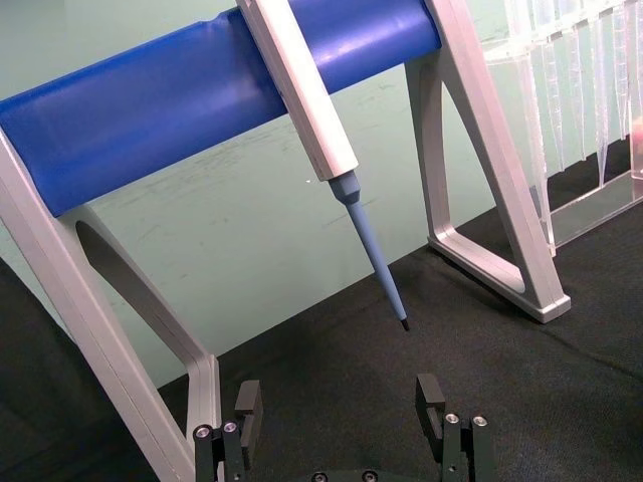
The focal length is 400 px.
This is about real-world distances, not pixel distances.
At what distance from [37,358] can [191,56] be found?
52.6 cm

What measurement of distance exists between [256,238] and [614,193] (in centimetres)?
50.8

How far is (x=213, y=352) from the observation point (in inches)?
28.44

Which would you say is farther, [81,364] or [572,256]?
[81,364]

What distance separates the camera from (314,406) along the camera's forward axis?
1.004ft

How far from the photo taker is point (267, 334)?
1.362ft

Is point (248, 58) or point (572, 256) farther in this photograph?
point (572, 256)

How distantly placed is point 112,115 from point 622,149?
0.516 meters

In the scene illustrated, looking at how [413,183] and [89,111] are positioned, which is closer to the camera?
[89,111]

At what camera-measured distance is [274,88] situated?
23.6 cm

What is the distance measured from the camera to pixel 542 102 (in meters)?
0.812

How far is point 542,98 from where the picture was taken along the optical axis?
810 mm

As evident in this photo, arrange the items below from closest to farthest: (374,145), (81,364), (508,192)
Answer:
(508,192) < (81,364) < (374,145)

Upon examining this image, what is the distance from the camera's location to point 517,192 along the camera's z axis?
0.897ft

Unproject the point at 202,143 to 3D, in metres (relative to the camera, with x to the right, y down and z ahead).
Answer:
(-0.073, -0.055, 0.238)

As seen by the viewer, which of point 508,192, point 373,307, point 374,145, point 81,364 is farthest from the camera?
point 374,145

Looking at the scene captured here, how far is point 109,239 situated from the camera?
0.286 meters

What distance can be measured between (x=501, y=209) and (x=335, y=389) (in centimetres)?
18.6

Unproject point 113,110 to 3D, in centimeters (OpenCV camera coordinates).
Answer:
(-12.1, -7.1, 22.6)

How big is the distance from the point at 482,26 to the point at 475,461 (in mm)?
787

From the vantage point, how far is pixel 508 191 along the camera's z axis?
0.894 ft

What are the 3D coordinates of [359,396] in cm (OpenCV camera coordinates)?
(2.7, 12.2, 30.0)
